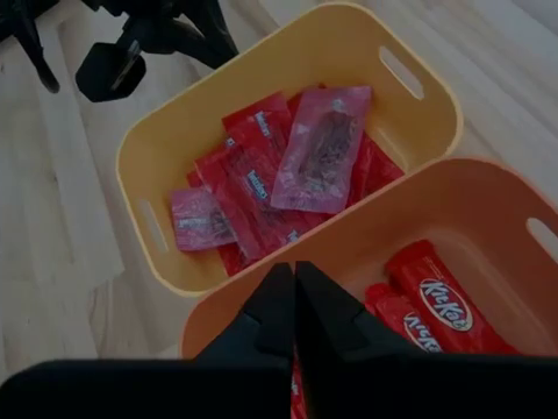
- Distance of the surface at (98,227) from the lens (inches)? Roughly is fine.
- 14 in
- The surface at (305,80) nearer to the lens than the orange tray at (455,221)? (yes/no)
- no
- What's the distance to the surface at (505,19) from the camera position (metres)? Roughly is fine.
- 0.32 m
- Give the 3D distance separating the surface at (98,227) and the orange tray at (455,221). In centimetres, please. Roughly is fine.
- 30 cm
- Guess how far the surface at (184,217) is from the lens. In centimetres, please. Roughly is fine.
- 29 cm
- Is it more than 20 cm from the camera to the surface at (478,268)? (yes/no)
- yes
